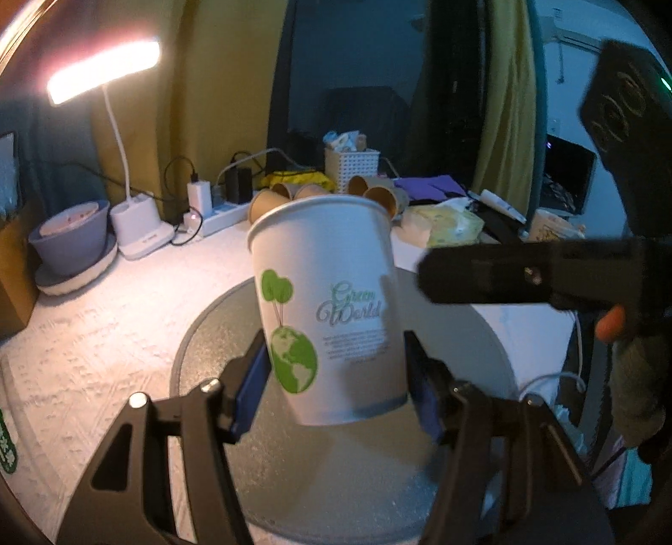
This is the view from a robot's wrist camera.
(1) depth from camera for the spot at pixel <303, 303>
Use centimetres. A rough figure will do.
Solution: The camera is 9 centimeters from the spot at pixel <303, 303>.
(2) Where along the depth axis is the spot at pixel <259, 320>, counting from the camera (centimetres)? A rough figure will do.
Solution: Maybe 25 centimeters.
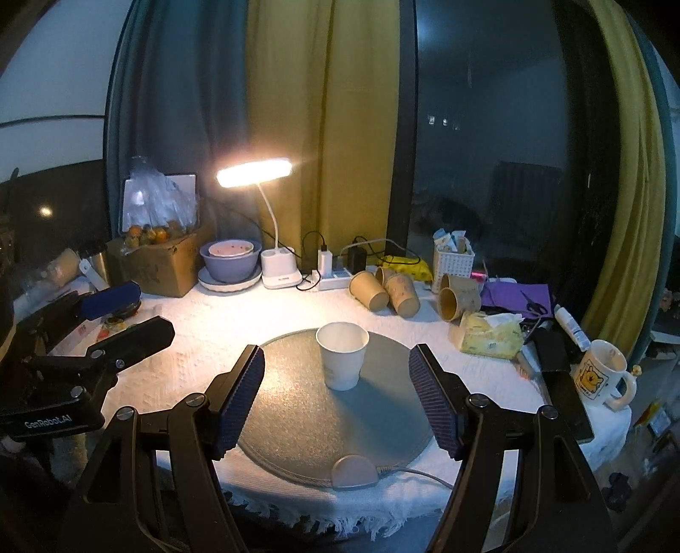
(3) depth from camera for the spot at pixel <214, 200>
Use centimetres. A rough figure will do.
Solution: The camera is 69 centimeters from the spot at pixel <214, 200>.
(4) Where along the depth axis is the spot at pixel <343, 98>, counting from the camera (centimetres)? A rough figure will do.
Solution: Maybe 55 centimeters.
